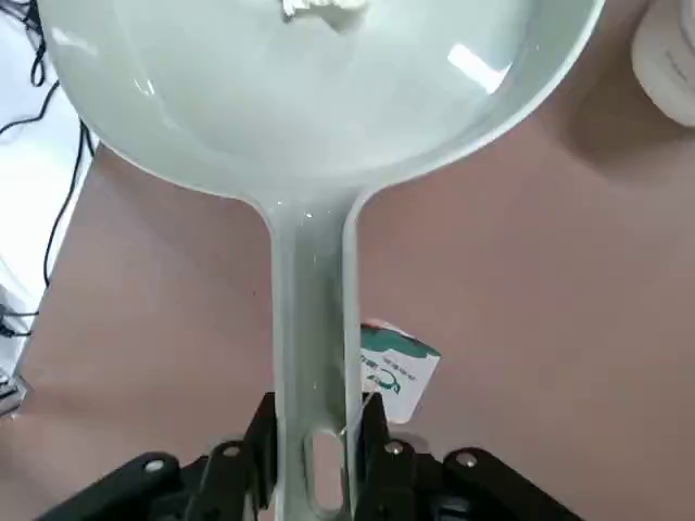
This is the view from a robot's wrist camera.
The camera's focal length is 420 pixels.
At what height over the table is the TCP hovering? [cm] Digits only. 31.7
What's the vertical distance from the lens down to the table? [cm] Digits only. 44.9
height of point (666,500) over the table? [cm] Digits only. 0.0
